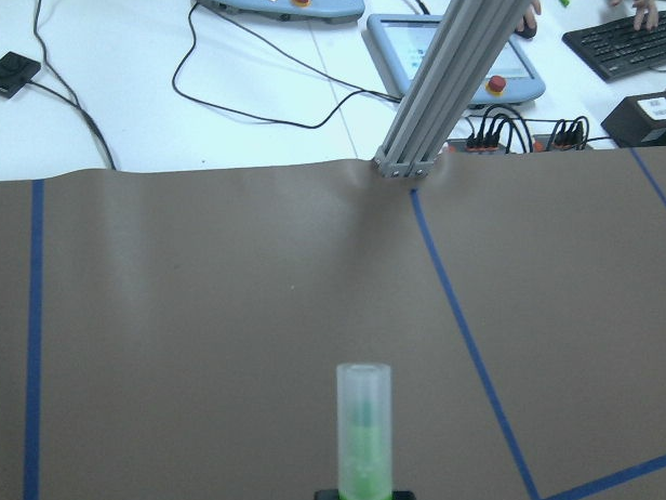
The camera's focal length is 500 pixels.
Estimate the camera's range to pixel (x=78, y=125). A rough figure will do. Reply in plain English.
Answer: 27 inches or so.
Compare pixel (x=607, y=117) with pixel (x=262, y=418): which one is closer to the camera? Reply in plain English.
Answer: That would be pixel (x=262, y=418).
Camera-to-pixel (x=181, y=492) range? A rough figure will do. Reply in plain English.
Answer: About 15 inches from the camera.
Let me know the depth of pixel (x=652, y=441). A rough figure will do. Reply in plain English.
Answer: Around 20 inches.
